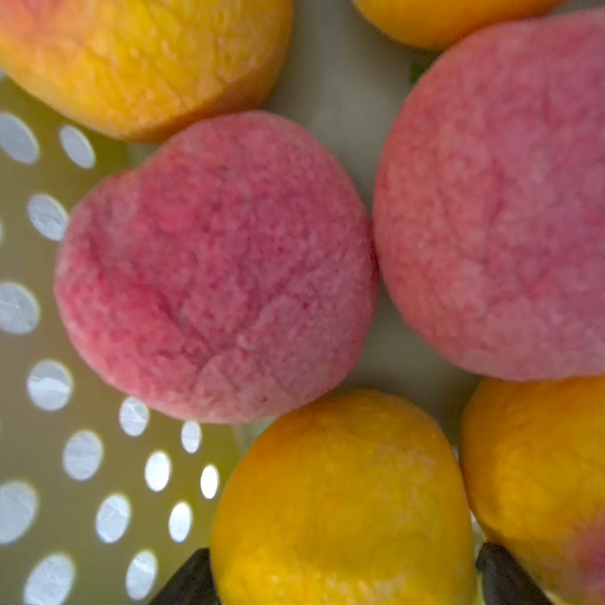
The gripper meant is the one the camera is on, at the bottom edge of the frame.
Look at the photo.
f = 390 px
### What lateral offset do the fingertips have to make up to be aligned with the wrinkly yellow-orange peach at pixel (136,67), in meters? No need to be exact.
0.03 meters left

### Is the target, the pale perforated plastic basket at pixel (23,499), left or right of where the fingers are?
Left

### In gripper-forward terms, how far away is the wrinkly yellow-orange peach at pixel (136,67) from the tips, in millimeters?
~11 millimeters

